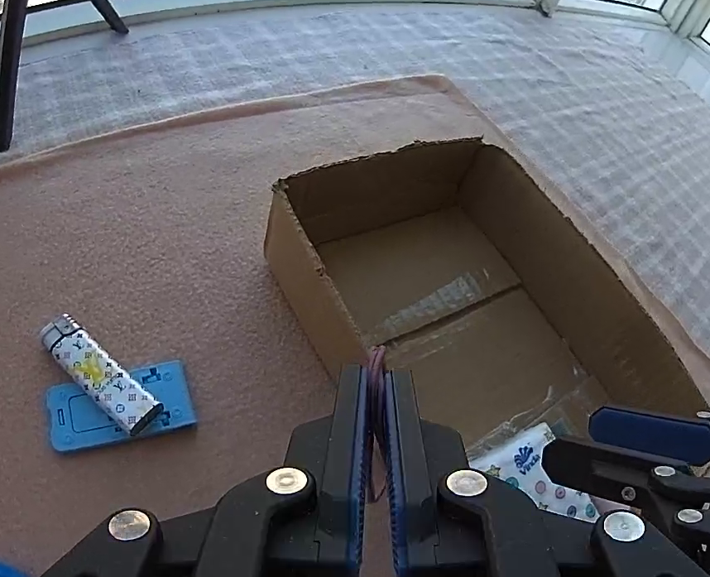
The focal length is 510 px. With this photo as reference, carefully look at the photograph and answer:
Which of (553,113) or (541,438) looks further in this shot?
(553,113)

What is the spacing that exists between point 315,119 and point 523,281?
0.213 metres

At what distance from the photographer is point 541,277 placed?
0.335 metres

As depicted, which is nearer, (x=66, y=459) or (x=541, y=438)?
(x=66, y=459)

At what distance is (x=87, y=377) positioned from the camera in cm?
22.7

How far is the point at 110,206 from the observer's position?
12.08 inches

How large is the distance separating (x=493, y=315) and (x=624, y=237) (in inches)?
7.99

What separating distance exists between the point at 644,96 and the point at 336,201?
65.1cm

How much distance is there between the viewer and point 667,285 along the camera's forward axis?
1.340 ft

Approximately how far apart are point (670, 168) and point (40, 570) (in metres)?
0.725

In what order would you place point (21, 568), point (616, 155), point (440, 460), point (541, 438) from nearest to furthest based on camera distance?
1. point (440, 460)
2. point (21, 568)
3. point (541, 438)
4. point (616, 155)

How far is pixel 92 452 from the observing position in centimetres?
22.1

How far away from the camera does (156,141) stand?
1.147 ft

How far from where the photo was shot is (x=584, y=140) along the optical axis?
1.701 ft

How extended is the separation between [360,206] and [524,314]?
5.24 inches

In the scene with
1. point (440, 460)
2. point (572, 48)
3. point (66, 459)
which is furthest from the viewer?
point (572, 48)

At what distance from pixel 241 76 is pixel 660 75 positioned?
2.619 ft

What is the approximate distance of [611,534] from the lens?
0.209 ft

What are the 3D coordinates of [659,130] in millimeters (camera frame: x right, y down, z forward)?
(440, -221, 614)

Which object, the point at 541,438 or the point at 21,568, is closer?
the point at 21,568

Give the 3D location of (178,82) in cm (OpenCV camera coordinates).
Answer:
(-15.7, -17.7, 40.1)

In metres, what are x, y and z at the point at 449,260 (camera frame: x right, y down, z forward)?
(0.065, -0.019, 0.344)

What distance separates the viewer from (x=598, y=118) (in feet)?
1.858
